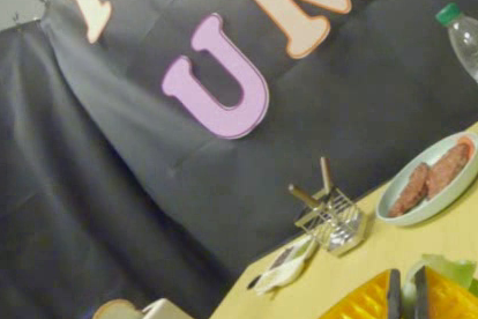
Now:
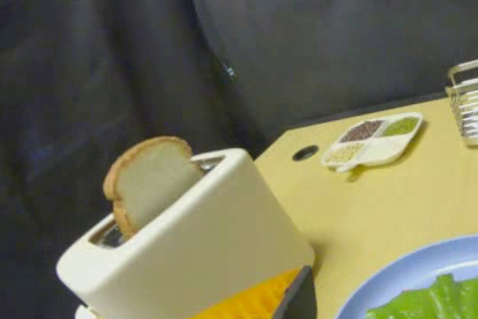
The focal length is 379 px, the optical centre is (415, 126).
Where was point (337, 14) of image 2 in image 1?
[244, 166]
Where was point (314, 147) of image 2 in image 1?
[259, 276]
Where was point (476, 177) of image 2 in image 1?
[339, 280]
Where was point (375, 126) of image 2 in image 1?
[289, 252]
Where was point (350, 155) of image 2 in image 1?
[270, 280]
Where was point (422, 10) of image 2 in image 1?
[300, 142]
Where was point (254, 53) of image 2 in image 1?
[202, 210]
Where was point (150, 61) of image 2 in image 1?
[126, 237]
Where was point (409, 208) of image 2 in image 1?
out of view
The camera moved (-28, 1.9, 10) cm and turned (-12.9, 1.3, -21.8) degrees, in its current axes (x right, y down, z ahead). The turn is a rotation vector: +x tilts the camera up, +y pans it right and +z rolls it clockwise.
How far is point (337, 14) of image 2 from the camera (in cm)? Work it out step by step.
Match in image 1: (244, 166)
Lens distortion: too large to triangulate
Depth ≈ 83.0 cm
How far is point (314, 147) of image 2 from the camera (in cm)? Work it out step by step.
Match in image 1: (259, 276)
Lens distortion: too large to triangulate
Depth ≈ 75.2 cm
